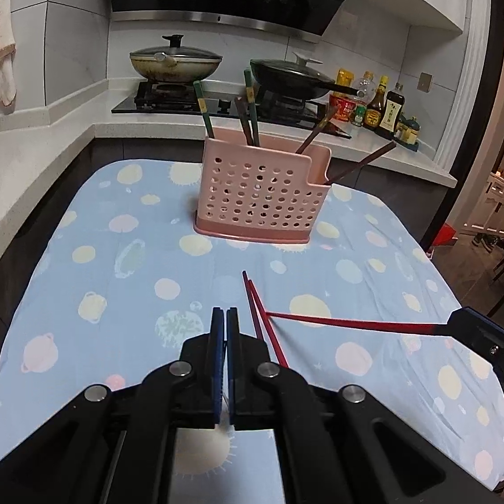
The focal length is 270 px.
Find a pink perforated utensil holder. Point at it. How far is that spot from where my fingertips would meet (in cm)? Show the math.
Where the fingertips would meet: at (224, 315), depth ~ 13.1 cm
Pink perforated utensil holder: at (268, 192), depth ~ 36.0 cm
Ahead = object depth - fingertip depth = 36.0 - 13.1 = 22.9 cm
Right of the fingertips ~ 5.8 cm
Down from the fingertips ~ -10.4 cm
Total distance = sqrt(ahead**2 + right**2 + down**2) = sqrt(22.9**2 + 5.8**2 + (-10.4)**2) = 25.8 cm
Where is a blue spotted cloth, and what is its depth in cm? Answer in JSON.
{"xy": [124, 283], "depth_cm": 30.6}
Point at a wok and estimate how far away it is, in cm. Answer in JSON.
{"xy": [285, 77], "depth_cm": 76.2}
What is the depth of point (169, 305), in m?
0.295
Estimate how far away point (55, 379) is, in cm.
20.0
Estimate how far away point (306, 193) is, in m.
0.370
